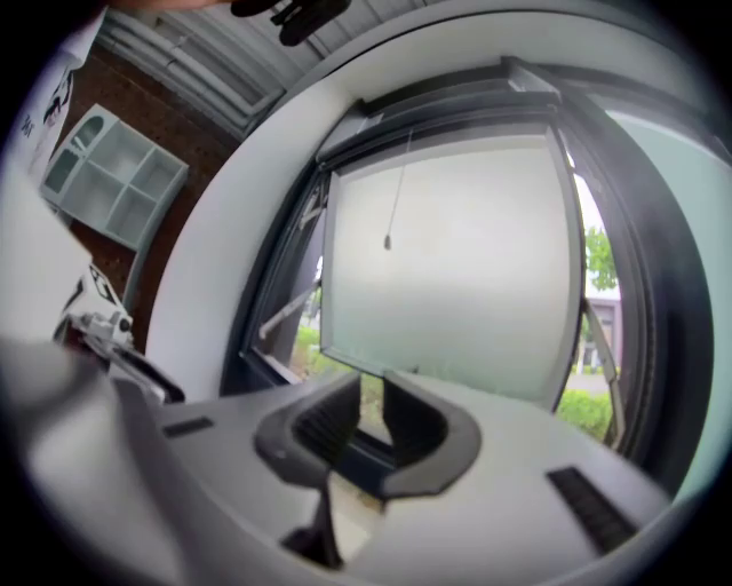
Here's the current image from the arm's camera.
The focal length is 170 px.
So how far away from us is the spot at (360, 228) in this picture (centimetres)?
Its depth is about 62.1cm.
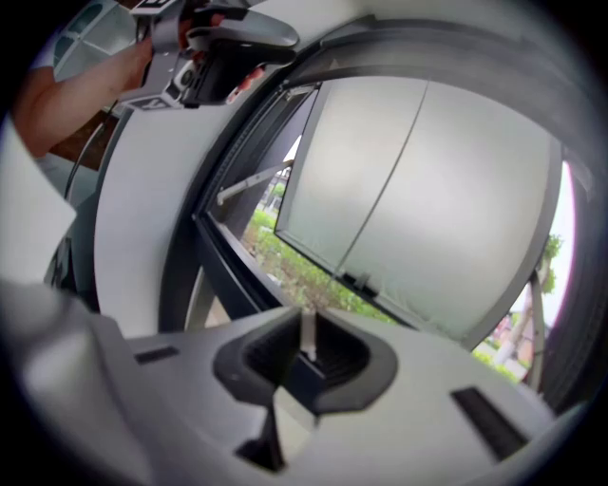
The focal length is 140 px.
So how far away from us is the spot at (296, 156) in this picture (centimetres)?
Its depth is about 48.7cm.
